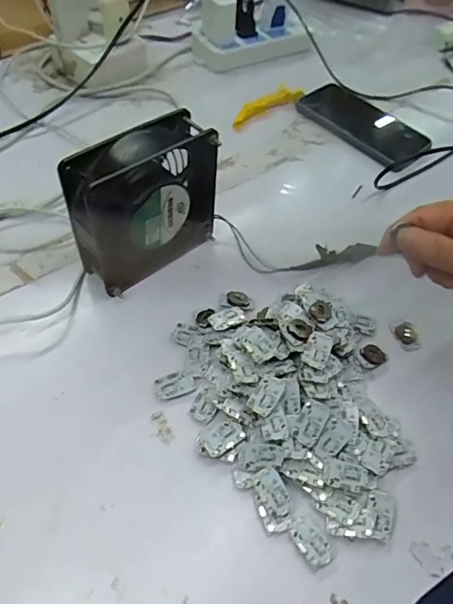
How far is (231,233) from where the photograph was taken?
1.485ft

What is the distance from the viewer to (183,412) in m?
0.348

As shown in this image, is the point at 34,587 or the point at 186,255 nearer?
the point at 34,587

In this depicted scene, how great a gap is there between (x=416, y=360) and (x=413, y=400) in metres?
0.039

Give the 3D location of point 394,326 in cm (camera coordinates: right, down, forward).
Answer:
(14.4, 2.1, 40.8)

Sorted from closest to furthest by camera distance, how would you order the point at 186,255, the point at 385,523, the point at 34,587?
the point at 34,587
the point at 385,523
the point at 186,255

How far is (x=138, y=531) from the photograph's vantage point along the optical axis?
30.0 centimetres

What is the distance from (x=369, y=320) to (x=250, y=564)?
215mm

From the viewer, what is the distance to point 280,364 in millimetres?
354

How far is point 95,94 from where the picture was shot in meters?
0.584

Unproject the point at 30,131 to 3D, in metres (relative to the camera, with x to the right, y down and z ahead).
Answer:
(-0.219, -0.190, 0.529)

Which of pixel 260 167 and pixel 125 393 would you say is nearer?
pixel 125 393

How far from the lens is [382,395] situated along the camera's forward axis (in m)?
0.370

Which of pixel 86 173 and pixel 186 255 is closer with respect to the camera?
pixel 86 173

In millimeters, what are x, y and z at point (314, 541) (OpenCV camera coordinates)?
(56, 152, 301)

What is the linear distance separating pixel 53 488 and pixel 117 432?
0.177 ft

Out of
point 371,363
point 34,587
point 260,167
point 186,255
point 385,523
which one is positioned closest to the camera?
point 34,587

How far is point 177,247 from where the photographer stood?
0.426 metres

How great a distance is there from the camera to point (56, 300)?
400mm

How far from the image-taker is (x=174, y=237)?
0.416 meters

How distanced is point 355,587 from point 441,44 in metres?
0.778

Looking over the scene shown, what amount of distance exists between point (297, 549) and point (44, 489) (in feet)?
0.556

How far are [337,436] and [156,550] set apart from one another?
5.46 inches
